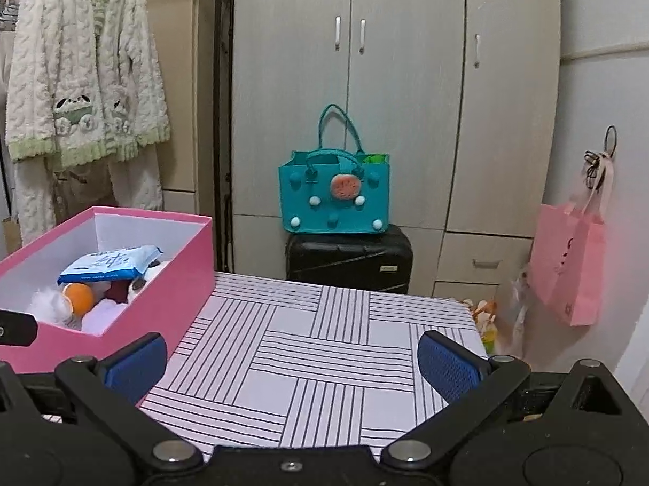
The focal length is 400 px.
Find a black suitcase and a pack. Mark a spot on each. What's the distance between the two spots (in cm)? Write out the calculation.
Black suitcase: pixel (349, 259), depth ≈ 106.9 cm
Pack: pixel (111, 265), depth ≈ 46.4 cm
Difference in the image plane ≈ 38.1 cm
Depth difference = 106.9 - 46.4 = 60.5 cm
Distance = sqrt(difference in the image plane^2 + depth difference^2) = sqrt(38.1^2 + 60.5^2) = 71.5 cm
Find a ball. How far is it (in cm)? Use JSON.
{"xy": [80, 299], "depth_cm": 44.1}
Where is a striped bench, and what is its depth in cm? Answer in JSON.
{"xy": [325, 357], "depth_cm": 44.5}
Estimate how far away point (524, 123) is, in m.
1.063
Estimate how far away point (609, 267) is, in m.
0.722
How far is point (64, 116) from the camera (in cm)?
89.8
